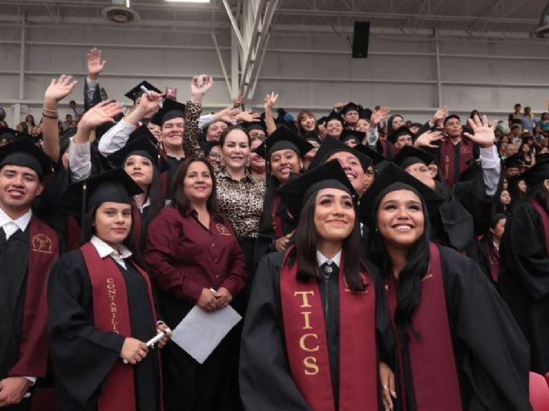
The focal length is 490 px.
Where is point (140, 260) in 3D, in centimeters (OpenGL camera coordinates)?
(-78, -32, -283)

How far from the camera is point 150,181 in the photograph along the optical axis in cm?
355

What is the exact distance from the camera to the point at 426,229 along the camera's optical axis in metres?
2.45

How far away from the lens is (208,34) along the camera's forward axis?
1576cm

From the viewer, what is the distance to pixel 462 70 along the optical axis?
17423 millimetres

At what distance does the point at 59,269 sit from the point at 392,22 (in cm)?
1664

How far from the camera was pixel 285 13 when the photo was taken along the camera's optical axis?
1576 centimetres

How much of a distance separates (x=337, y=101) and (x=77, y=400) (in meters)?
15.0

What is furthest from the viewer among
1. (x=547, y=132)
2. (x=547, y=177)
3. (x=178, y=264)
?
(x=547, y=132)

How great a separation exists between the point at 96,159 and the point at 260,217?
55.4 inches

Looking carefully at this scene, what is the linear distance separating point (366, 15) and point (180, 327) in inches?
598

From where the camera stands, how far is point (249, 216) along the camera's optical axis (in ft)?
12.3

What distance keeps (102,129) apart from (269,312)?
10.3 feet

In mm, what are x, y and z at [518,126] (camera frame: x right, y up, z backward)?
(6420, 2079, -13431)

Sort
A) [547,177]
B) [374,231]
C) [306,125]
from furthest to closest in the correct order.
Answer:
[306,125] > [547,177] > [374,231]

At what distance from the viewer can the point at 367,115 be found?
8.73 m

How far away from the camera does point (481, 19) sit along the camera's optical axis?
1663 cm

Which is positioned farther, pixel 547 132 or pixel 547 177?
pixel 547 132

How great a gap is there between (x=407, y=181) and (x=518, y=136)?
12379mm

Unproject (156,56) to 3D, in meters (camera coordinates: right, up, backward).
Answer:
(-3.76, 4.72, -15.47)

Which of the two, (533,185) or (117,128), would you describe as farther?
(533,185)

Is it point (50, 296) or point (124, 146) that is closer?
point (50, 296)

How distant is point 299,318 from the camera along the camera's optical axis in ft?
7.32
